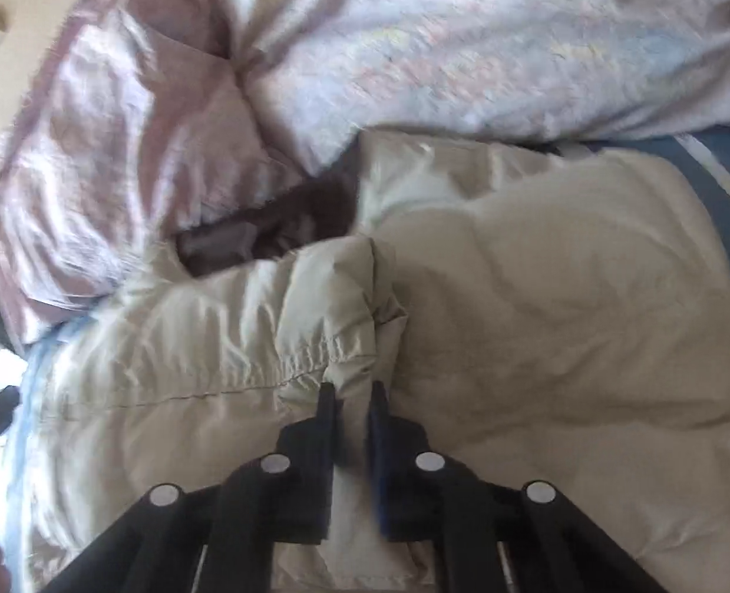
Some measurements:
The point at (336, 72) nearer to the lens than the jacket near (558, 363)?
Nope.
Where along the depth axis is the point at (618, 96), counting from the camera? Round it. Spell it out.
Nineteen centimetres.
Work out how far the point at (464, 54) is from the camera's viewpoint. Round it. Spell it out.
Twenty centimetres.
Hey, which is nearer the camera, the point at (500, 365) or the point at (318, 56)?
The point at (500, 365).
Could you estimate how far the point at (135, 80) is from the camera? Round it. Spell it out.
Twenty-two centimetres.
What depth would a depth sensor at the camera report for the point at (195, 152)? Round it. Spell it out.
Twenty-six centimetres.
